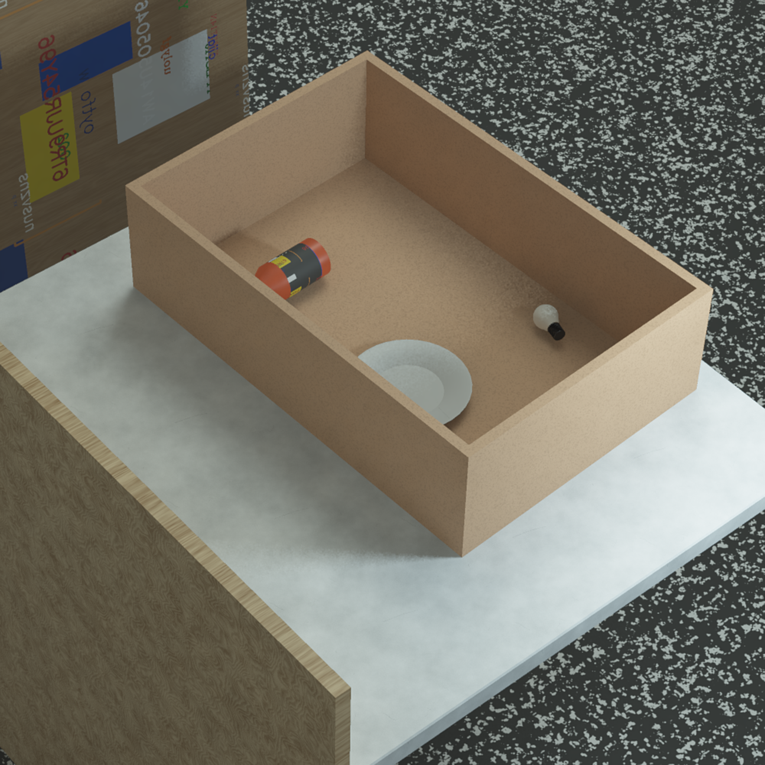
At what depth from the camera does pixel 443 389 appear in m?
2.862

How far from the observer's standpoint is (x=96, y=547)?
2668 mm

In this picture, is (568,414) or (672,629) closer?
(568,414)

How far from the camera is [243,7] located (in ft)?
11.211

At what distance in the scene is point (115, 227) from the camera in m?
3.510

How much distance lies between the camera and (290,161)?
3.052m

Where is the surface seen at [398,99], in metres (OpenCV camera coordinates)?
(0.021, -0.365, 3.034)

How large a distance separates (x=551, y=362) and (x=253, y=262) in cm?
41.3

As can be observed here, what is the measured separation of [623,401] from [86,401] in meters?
0.646

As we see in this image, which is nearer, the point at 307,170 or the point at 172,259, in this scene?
the point at 172,259

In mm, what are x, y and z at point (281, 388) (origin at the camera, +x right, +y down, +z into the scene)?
(-120, 7, 2817)

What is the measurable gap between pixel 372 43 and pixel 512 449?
6.685 feet

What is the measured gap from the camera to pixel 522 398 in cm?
285.9

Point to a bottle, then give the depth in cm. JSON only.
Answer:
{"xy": [295, 268], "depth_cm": 294.3}

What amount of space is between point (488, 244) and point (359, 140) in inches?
9.40

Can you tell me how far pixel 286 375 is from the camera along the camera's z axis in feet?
9.158

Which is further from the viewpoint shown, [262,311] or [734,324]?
[734,324]

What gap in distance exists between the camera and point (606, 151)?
4.313 metres
